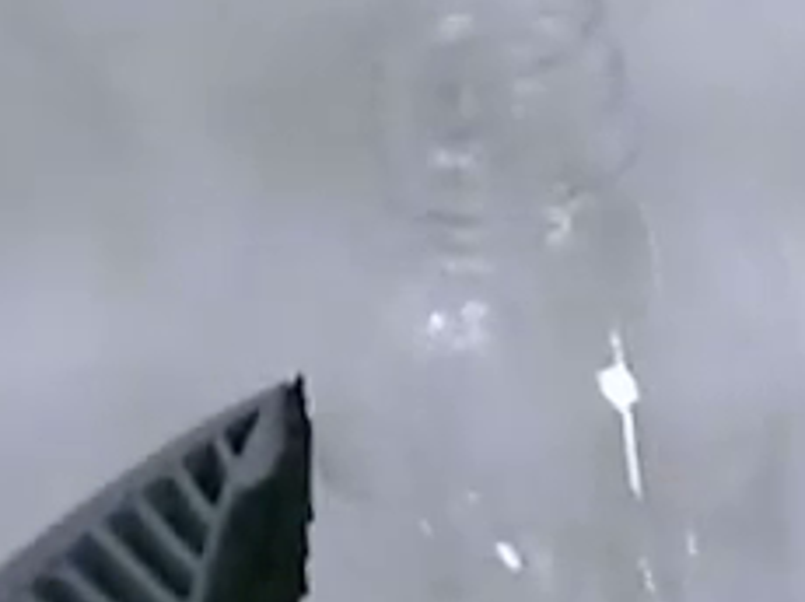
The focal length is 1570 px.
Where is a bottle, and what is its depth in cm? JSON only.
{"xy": [586, 460], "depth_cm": 16.7}
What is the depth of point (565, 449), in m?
0.17
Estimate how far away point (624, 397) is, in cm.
16.3
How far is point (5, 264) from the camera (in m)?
0.15
